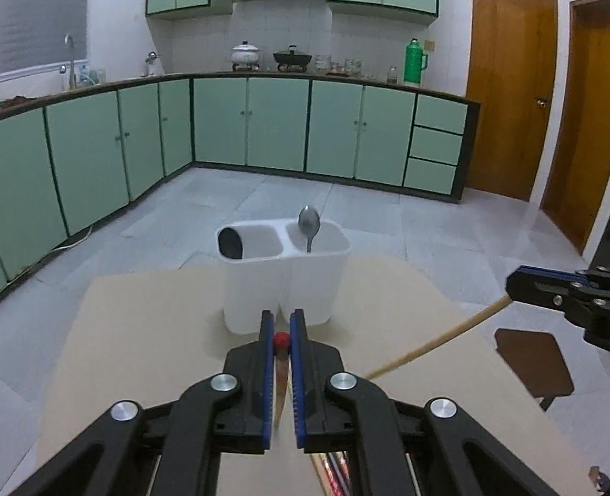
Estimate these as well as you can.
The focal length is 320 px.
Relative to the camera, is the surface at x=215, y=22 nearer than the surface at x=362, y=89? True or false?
False.
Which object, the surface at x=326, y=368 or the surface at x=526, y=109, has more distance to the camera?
The surface at x=526, y=109.
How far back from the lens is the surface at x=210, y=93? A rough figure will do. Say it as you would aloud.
Two hundred eighteen centimetres.
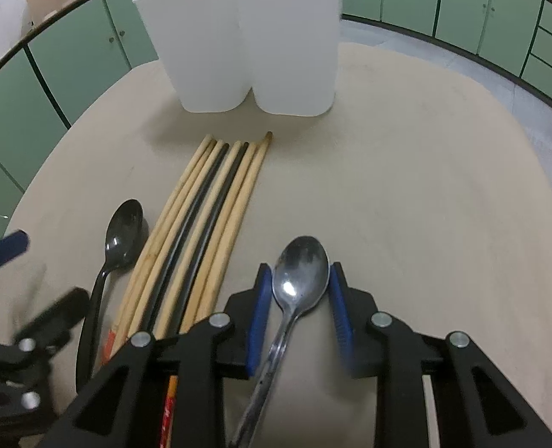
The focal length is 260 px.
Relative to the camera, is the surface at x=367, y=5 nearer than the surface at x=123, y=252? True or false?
False.
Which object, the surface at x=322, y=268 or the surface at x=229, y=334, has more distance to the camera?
The surface at x=322, y=268.
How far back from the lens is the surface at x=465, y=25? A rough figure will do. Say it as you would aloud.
One hundred four centimetres.
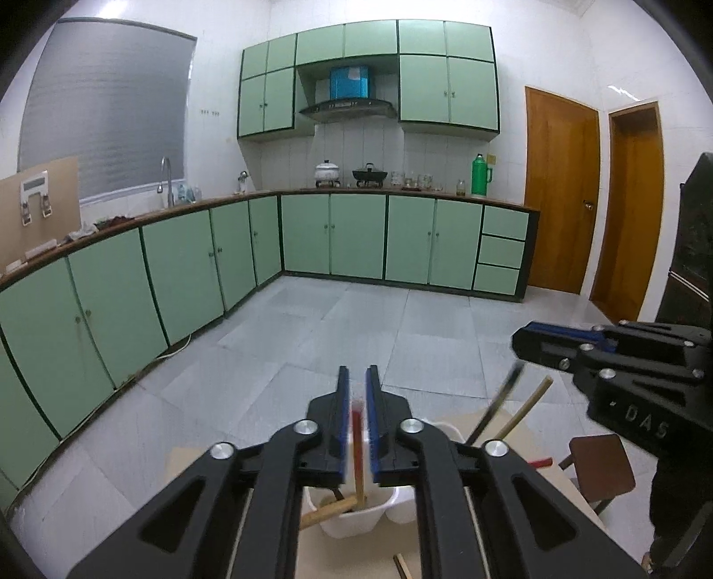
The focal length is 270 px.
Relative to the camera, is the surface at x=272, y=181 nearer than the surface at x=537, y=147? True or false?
False.
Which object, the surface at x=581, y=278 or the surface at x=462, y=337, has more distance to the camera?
The surface at x=581, y=278.
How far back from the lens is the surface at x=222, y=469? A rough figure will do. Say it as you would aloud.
Six centimetres.
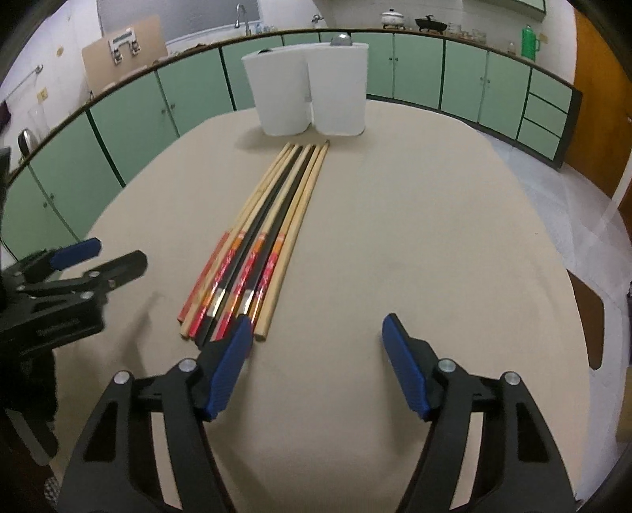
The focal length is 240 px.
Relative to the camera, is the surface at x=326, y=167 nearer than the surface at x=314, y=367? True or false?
False.
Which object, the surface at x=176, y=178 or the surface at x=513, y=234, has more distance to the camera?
The surface at x=176, y=178.
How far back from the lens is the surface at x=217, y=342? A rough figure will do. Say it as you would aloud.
Nine centimetres.
